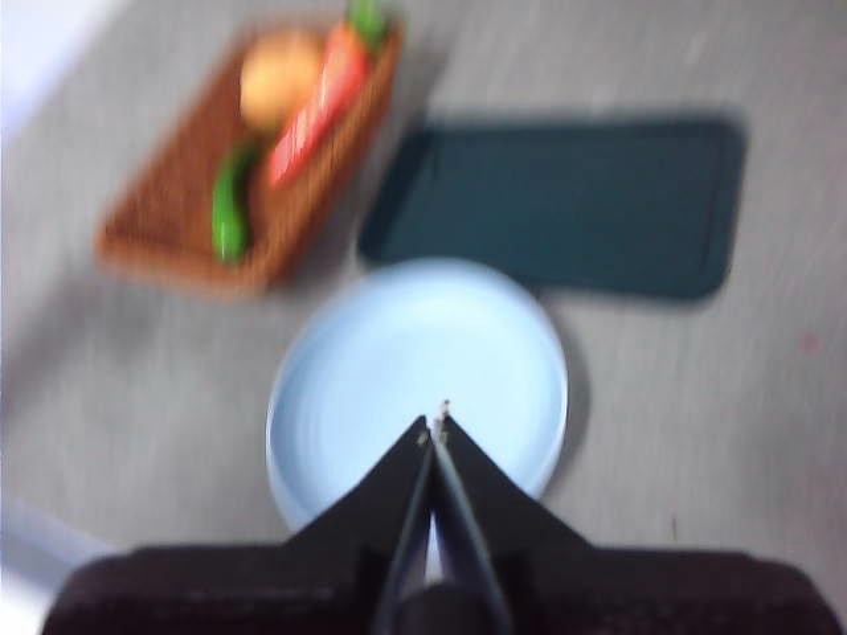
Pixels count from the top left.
Question: Along the gripper's forward direction, how far do the fingertips have left to the blue plate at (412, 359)?
Answer: I'd say 27.7 cm.

Question: How should I move, left or right, to get my gripper in line with the blue plate?
Answer: Going by the photo, left.

